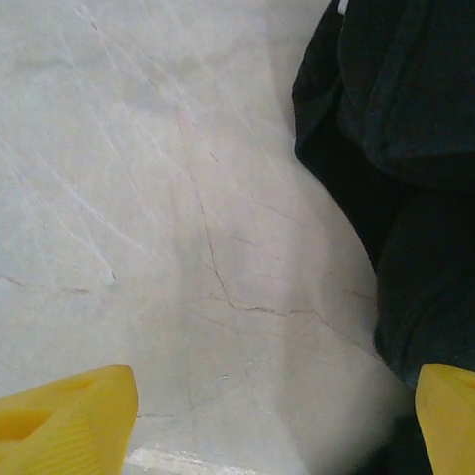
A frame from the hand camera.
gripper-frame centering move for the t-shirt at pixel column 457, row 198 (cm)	6.1 to the right / 2.7 up
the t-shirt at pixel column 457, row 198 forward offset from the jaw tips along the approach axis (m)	0.055
